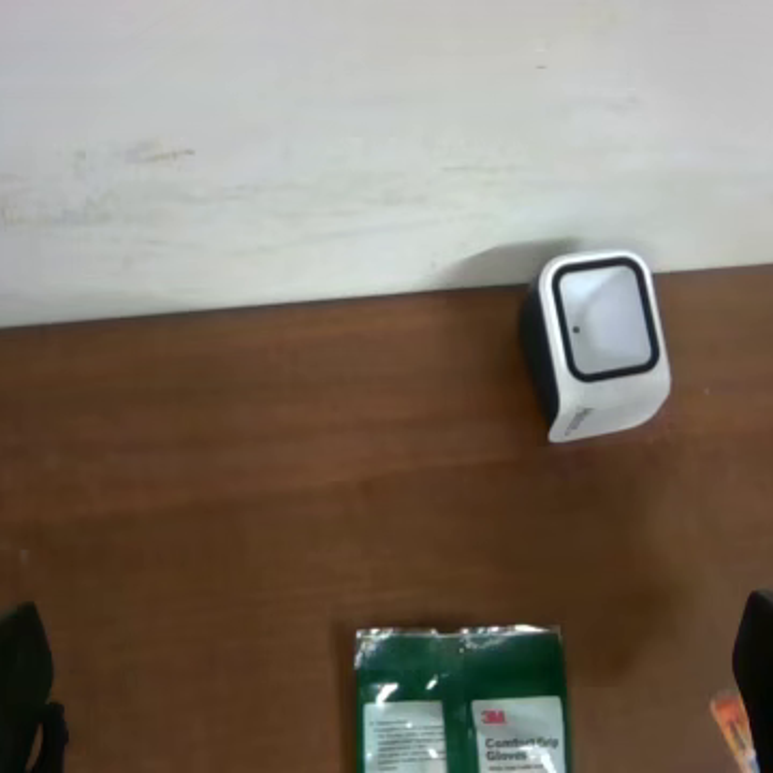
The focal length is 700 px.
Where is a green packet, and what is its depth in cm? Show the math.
Position in the image: (460, 690)
Endpoints: (358, 704), (566, 698)
Apparent size = sqrt((566 - 358)^2 + (704 - 698)^2) = 208 px
Physical size: about 13.8 cm
Depth = focal length * physical size / apparent size = 700 * 13.8 / 208 = 46.4 cm
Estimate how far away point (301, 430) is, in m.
0.518
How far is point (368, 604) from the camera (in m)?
0.474
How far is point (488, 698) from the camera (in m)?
0.454
